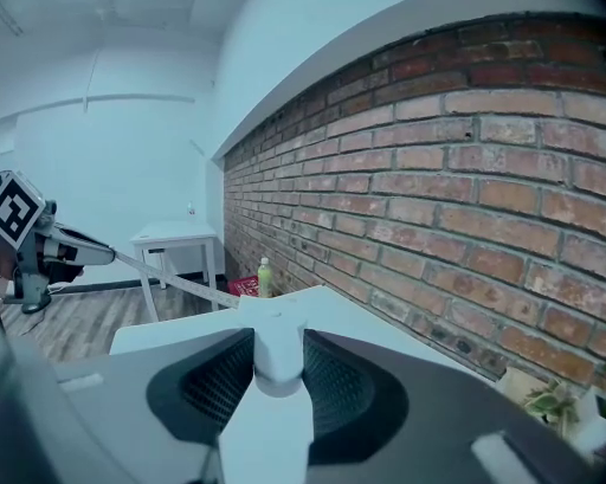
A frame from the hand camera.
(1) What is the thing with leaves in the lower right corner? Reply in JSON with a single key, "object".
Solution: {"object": "plant"}
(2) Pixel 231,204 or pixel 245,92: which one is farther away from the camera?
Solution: Pixel 231,204
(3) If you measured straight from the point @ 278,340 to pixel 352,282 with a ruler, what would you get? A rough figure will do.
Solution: About 445 millimeters
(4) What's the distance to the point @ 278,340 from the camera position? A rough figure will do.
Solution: About 103 millimeters
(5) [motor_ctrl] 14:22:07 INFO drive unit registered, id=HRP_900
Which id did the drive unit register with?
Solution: HRP_900
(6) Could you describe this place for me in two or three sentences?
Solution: This is an indoor room with pale walls, a wood-look floor and a long brick wall along the right side. White tables stand in the room, and the nearer one has a few items on it. A gripper fills the foreground, and another device with a black-and-white square marker is at the left.
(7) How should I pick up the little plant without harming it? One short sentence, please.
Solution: Hold it by its container and keep the leaves from being squeezed.
